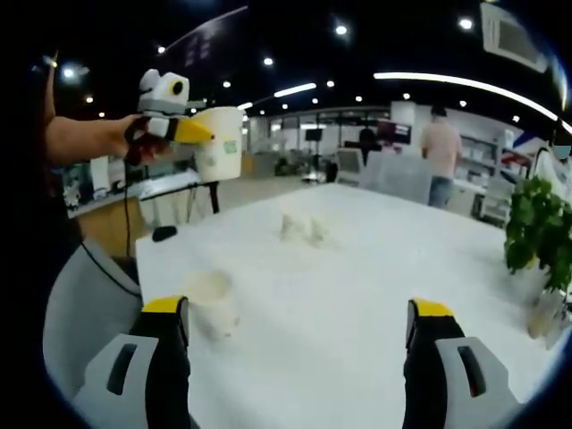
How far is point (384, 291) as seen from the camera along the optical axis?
1.091 ft

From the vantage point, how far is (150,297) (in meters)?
0.285

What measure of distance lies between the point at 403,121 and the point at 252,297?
212.94 inches

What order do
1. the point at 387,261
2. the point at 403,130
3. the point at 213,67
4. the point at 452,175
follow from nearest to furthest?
the point at 387,261, the point at 452,175, the point at 403,130, the point at 213,67

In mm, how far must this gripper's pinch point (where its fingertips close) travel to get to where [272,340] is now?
178

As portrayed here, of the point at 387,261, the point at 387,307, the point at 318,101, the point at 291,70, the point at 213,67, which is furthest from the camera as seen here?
the point at 318,101

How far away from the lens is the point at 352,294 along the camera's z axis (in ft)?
1.095

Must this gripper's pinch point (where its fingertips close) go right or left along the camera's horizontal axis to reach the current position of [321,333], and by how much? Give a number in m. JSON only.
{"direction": "right", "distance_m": 0.030}

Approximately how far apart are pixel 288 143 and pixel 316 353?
6158mm

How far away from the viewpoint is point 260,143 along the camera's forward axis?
5.766m

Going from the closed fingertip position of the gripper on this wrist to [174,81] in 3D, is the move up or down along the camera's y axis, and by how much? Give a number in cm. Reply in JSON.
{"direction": "up", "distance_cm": 25.5}

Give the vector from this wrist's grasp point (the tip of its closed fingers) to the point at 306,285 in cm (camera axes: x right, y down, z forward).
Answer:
(1.2, 8.2, 23.7)

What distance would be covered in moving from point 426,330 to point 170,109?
0.365m

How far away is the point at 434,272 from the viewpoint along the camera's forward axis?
0.367 metres

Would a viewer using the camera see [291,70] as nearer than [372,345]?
No

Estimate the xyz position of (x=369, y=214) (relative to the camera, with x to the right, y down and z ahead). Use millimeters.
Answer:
(313, -14, 751)

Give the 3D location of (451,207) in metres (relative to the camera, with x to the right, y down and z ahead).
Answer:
(2.176, -0.132, 1.960)

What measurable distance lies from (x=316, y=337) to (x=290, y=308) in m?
0.075

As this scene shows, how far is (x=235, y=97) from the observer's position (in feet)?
15.322

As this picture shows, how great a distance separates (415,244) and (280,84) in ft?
16.573

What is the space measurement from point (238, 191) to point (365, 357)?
4.482 metres

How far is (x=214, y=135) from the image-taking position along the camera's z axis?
0.603 feet

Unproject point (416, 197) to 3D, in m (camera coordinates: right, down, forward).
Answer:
(0.696, -0.116, 0.925)

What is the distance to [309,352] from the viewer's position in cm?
22.1

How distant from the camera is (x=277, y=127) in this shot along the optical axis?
564.0 centimetres

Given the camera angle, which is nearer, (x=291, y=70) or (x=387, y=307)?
(x=387, y=307)

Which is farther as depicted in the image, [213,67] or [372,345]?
[213,67]
